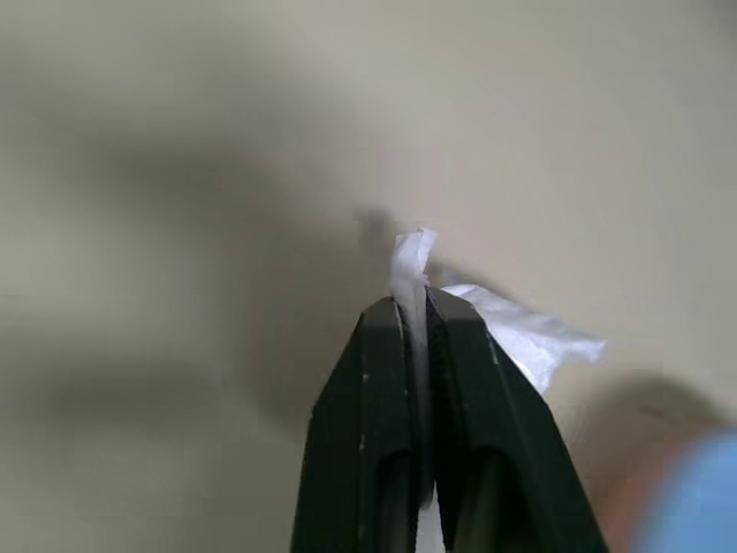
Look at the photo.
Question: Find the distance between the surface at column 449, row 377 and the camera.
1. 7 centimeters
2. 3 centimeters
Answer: 1

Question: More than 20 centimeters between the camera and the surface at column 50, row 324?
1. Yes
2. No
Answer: 2

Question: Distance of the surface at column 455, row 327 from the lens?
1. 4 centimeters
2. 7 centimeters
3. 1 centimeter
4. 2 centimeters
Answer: 2

